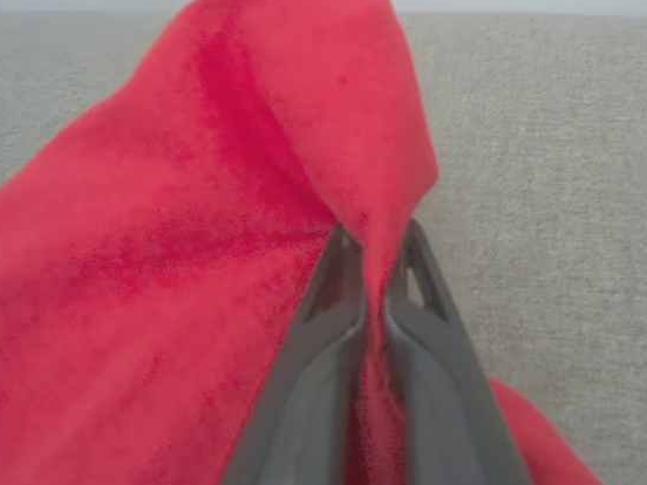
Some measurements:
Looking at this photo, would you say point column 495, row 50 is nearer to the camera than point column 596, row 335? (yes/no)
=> No
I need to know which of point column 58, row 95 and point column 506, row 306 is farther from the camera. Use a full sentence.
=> When point column 58, row 95 and point column 506, row 306 are compared by camera distance, the farther is point column 58, row 95.
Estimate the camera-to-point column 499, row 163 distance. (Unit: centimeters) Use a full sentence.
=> The distance from the camera to point column 499, row 163 is 19.6 centimeters.
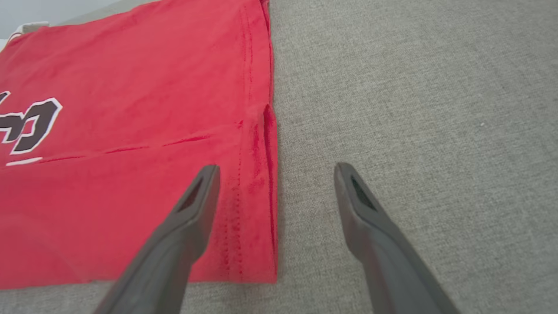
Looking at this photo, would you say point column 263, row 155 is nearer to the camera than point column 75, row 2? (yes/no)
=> Yes
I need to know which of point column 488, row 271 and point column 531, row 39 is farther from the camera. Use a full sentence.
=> When point column 488, row 271 and point column 531, row 39 are compared by camera distance, the farther is point column 531, row 39.
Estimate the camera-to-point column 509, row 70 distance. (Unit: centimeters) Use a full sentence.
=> The distance from the camera to point column 509, row 70 is 14.3 centimeters.
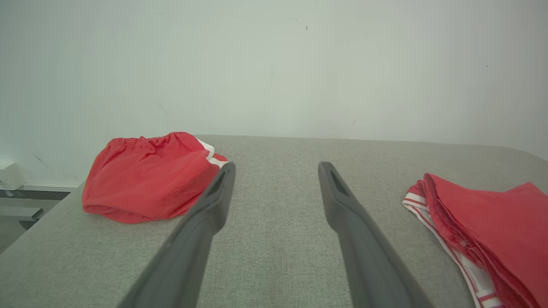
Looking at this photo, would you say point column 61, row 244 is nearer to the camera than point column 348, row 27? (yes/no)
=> Yes
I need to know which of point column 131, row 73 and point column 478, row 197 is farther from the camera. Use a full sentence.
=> When point column 131, row 73 and point column 478, row 197 are compared by camera distance, the farther is point column 131, row 73.
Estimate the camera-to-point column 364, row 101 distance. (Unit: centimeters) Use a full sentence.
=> The distance from the camera to point column 364, row 101 is 62.0 centimeters.
